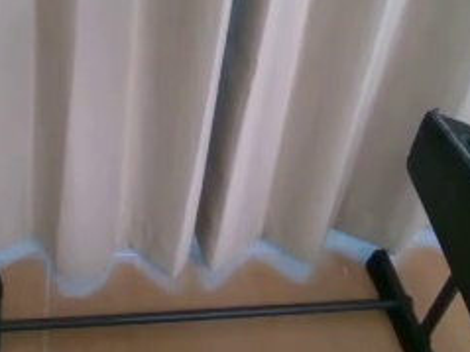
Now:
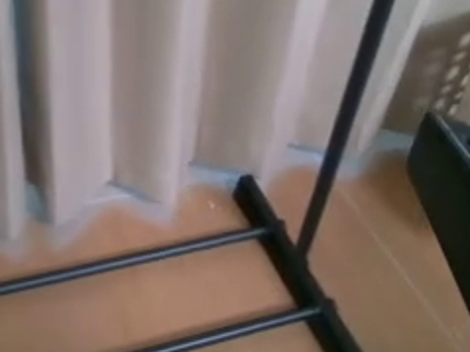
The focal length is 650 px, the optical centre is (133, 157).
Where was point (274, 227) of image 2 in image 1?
[401, 301]
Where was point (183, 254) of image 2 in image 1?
[317, 313]
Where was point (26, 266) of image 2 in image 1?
[180, 300]
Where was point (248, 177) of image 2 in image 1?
[382, 251]
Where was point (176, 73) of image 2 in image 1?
[338, 164]
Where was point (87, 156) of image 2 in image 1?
[247, 217]
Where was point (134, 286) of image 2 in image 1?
[271, 334]
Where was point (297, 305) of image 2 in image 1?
out of view
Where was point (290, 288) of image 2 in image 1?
out of view
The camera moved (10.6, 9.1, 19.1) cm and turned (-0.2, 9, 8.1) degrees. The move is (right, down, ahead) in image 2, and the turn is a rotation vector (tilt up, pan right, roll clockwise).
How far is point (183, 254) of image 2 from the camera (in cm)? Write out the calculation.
Match in image 1: (317, 313)
Lens distortion: small
Without the rotation = (317, 313) rotated by (0.2, -9, -8.1) degrees = (230, 286)
Disparity in x = 230 - 183 = 47 px
Pixels from centre = 230 - 133 = 97 px
Depth = (focal length * move right - pixels from centre * move ahead) / disparity = (650 * 10.6 - 97 * 19.1) / 47 = (6890 - 1852.7) / 47 = 5037.3 / 47 = 107.2 cm
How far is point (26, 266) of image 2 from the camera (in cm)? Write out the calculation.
Match in image 1: (180, 300)
Lens distortion: small
Without the rotation = (180, 300) rotated by (0.2, -9, -8.1) degrees = (98, 297)
Disparity in x = 98 - 26 = 72 px
Pixels from centre = 98 - 133 = -35 px
Depth = (focal length * move right - pixels from centre * move ahead) / disparity = (650 * 10.6 - (-35) * 19.1) / 72 = (6890 - (-668.5)) / 72 = 7558.5 / 72 = 105.0 cm
